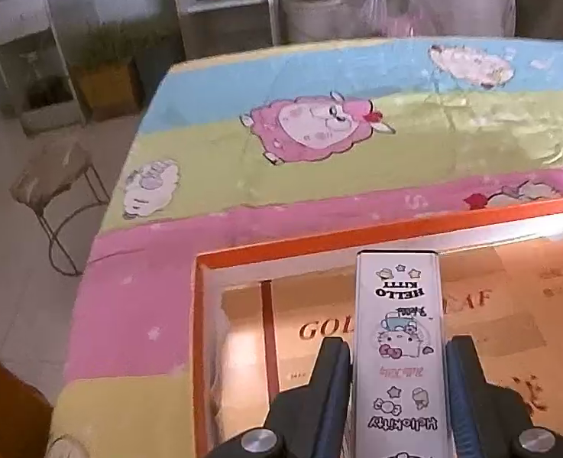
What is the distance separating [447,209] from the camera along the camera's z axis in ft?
1.032

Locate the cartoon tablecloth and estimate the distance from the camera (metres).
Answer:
[405,124], 0.390 metres

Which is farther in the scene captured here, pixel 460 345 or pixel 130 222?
pixel 130 222

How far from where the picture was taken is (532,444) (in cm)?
6.9

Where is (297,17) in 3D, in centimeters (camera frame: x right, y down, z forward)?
(2.7, -76.5, 159.1)

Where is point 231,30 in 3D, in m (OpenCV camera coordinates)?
(-0.209, -0.710, 1.598)

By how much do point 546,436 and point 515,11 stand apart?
146.7 centimetres

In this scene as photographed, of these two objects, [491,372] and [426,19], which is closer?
[491,372]

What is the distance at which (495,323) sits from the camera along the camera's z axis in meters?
0.238

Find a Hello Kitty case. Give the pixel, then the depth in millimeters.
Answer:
(402, 384), 110 millimeters

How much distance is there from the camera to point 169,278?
0.308 meters

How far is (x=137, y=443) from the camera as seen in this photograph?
0.755 ft

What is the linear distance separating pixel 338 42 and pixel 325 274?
0.348m

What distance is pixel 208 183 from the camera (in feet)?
1.221

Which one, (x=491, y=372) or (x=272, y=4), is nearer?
(x=491, y=372)

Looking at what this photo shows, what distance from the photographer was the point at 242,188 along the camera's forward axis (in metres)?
0.362

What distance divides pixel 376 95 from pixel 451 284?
23.2cm

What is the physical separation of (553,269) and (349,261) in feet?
0.426

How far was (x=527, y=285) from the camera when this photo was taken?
0.829ft
